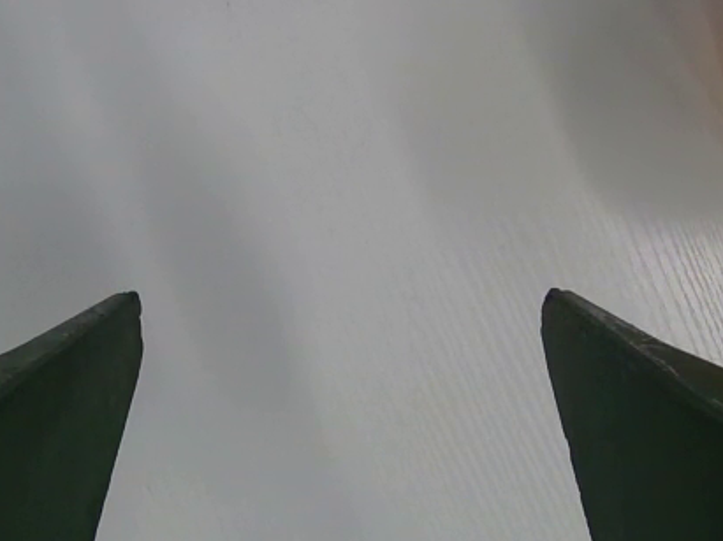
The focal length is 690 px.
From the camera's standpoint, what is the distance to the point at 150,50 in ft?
0.954

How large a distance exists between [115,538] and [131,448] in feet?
0.129

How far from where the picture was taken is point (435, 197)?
28.3 cm

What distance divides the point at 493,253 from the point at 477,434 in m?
0.074

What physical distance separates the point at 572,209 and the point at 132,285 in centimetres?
18.8

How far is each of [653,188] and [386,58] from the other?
12.2 centimetres

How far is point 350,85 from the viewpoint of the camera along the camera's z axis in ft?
0.929

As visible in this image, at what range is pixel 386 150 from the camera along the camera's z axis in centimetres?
28.4

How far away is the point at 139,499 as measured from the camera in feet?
0.980

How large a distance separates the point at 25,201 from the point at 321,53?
0.146 metres

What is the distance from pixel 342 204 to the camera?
0.286 m

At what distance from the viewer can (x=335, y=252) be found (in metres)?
0.287

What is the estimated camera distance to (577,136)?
0.914ft

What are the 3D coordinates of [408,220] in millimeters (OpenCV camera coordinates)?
(20, -21, 284)

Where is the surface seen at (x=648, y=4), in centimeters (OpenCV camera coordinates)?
(11.7, -10.9, 27.4)

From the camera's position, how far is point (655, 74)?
27.6cm

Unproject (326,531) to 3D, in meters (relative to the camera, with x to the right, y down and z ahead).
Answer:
(-0.015, 0.108, 0.291)

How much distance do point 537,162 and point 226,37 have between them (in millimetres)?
142
